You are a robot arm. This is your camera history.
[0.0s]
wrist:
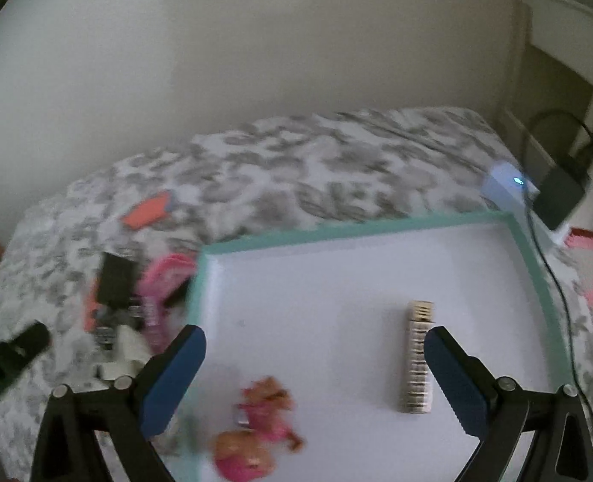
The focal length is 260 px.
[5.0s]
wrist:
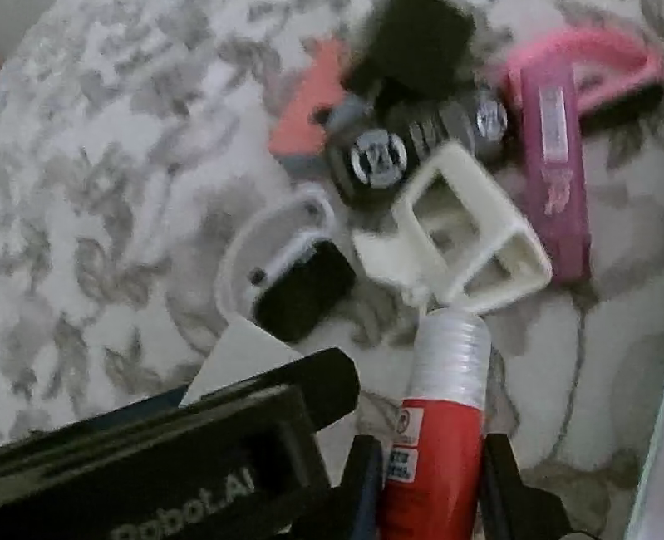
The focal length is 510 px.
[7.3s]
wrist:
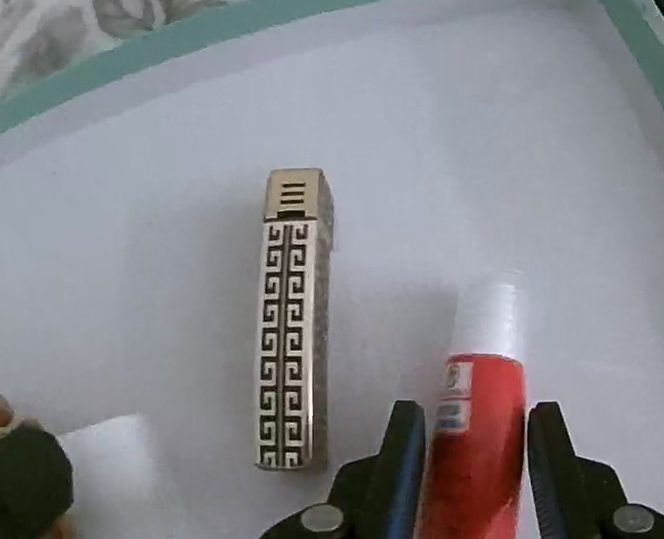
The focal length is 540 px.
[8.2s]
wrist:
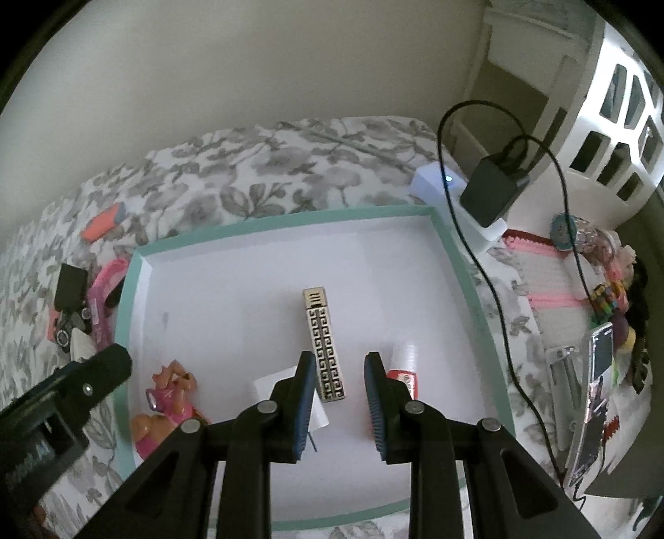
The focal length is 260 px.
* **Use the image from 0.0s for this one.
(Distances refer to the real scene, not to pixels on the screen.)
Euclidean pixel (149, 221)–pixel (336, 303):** 25.2 centimeters
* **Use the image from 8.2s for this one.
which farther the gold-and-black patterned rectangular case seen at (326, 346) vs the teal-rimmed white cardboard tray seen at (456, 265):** the teal-rimmed white cardboard tray
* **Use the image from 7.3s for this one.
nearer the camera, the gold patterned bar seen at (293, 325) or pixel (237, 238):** the gold patterned bar seen at (293, 325)
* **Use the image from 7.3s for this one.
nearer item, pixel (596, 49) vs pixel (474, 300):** pixel (474, 300)
